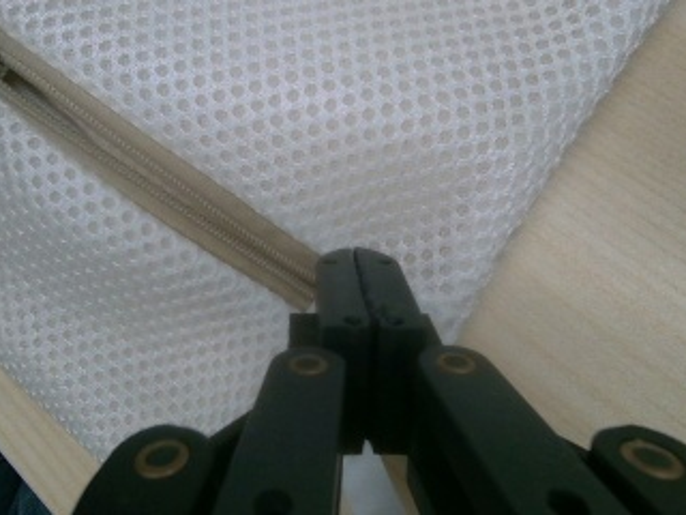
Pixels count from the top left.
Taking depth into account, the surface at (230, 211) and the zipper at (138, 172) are 1 in apart.
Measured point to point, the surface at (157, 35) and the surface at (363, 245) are 3 in apart.
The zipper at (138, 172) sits 5 in from the camera.
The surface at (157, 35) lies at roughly 5 in from the camera.
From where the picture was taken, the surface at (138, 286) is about 5 in away.
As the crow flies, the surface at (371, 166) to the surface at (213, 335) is 2 in.
